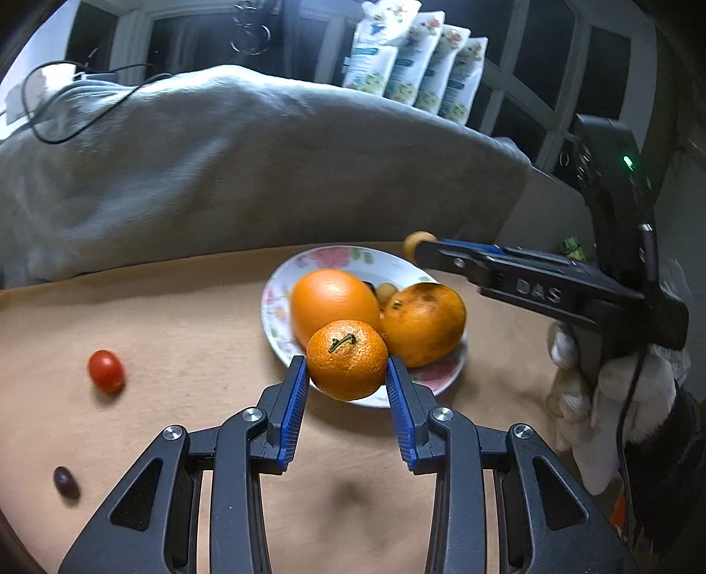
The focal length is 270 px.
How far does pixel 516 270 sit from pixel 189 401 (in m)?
0.213

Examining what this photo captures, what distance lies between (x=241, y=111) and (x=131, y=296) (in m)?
0.198

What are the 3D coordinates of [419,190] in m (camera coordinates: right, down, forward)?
(0.087, -0.125, 0.306)

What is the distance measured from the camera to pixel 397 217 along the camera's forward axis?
0.322 metres

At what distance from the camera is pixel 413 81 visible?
13.90 inches

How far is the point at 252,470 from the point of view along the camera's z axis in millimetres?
61

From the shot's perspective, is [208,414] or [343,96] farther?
[343,96]

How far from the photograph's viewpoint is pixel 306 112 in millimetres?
195

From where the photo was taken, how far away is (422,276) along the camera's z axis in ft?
0.925

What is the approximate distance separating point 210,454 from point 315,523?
108 mm

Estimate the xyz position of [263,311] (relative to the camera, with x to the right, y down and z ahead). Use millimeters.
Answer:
(-64, 14, 200)

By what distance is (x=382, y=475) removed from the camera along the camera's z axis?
152 mm

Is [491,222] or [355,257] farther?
[491,222]

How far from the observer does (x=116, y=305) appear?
191 mm

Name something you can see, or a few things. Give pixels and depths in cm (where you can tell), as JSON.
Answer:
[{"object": "flowered plate", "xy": [282, 282], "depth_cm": 23.2}, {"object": "dark grape", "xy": [65, 482]}, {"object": "small mandarin", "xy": [347, 360], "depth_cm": 10.5}, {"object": "brown fruit", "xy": [415, 243], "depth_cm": 19.0}, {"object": "smooth large orange", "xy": [331, 304], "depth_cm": 18.0}, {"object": "red cherry tomato", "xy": [106, 371]}]

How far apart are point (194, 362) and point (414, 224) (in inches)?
11.75

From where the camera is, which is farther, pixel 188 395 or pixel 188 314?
pixel 188 314

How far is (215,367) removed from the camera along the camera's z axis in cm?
18.4
